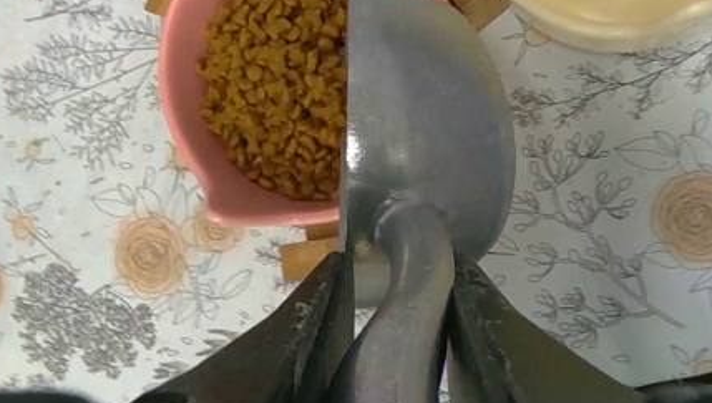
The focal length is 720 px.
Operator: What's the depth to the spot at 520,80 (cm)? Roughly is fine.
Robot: Roughly 31 cm.
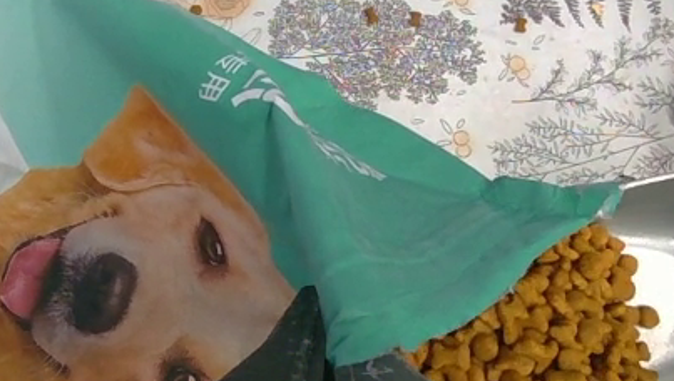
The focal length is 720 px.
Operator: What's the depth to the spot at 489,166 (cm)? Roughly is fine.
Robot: Roughly 43 cm.
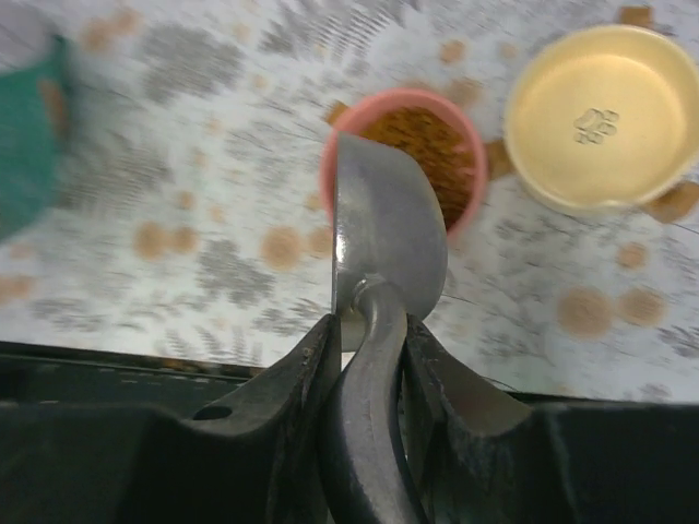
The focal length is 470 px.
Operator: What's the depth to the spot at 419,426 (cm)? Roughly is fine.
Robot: Roughly 9 cm.
